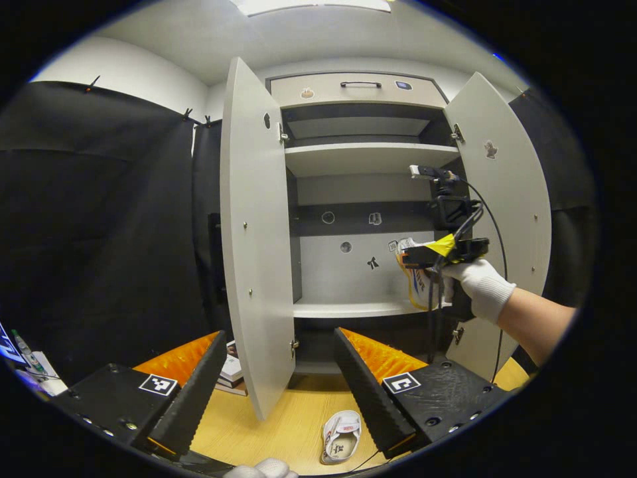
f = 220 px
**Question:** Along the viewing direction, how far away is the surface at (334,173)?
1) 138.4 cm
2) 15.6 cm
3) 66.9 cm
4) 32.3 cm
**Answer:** 3

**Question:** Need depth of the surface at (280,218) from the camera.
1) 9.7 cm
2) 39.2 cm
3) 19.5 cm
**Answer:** 2

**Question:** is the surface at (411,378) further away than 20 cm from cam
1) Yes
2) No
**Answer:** 2

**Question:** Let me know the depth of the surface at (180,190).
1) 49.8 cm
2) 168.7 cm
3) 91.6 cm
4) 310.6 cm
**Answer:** 3

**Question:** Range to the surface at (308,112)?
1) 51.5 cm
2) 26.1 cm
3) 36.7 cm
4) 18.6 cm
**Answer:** 1

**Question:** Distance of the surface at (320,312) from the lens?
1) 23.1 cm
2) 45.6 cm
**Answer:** 2

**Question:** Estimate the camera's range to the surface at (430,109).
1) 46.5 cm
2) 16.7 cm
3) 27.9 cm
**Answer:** 1

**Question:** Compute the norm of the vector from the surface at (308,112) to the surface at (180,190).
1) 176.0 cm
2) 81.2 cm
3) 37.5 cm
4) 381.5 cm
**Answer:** 2

